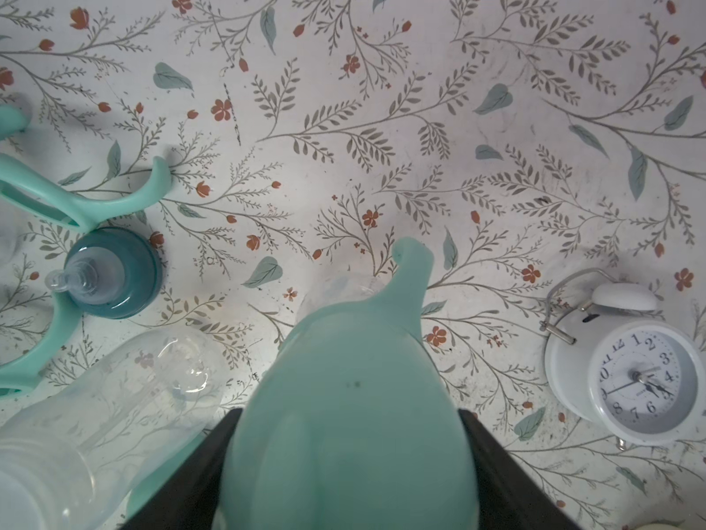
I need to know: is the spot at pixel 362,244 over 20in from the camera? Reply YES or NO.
NO

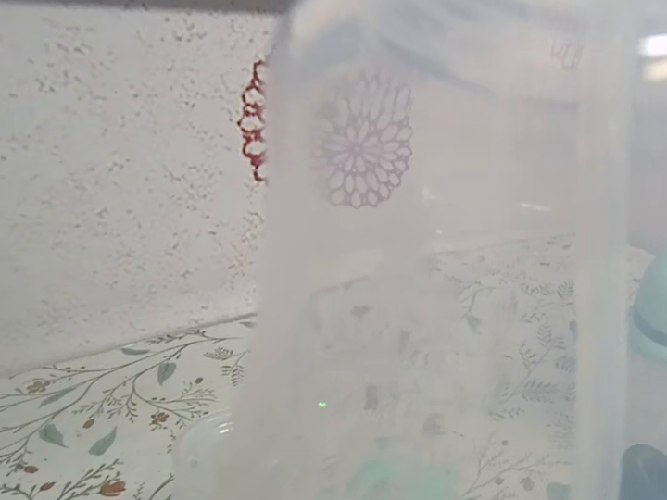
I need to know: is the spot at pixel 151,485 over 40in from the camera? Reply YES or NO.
NO

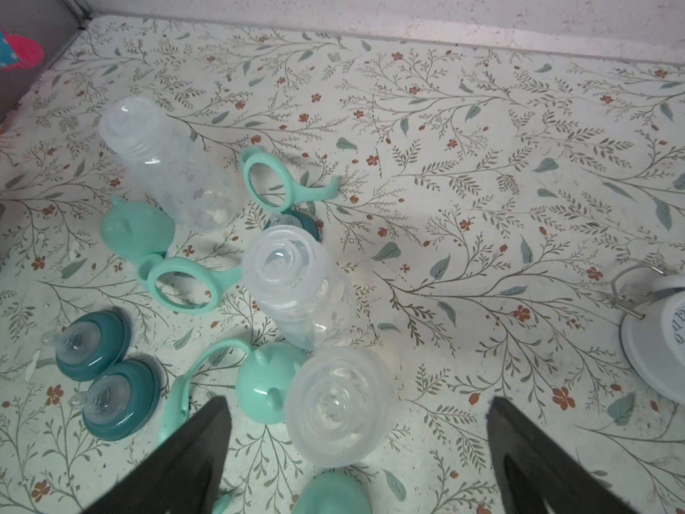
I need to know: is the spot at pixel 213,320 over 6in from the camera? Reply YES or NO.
YES

